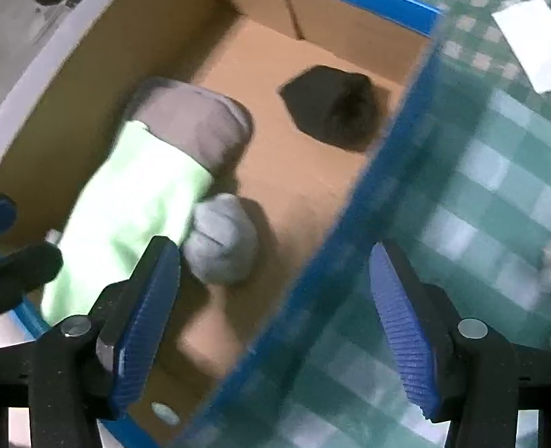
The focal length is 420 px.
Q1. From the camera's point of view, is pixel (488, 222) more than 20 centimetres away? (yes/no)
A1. yes

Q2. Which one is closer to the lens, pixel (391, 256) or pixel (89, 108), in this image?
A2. pixel (391, 256)

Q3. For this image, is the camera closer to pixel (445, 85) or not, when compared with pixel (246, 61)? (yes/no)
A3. yes

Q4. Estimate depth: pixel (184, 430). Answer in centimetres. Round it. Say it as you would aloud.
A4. twenty centimetres

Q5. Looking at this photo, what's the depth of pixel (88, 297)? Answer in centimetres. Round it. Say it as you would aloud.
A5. twenty-seven centimetres

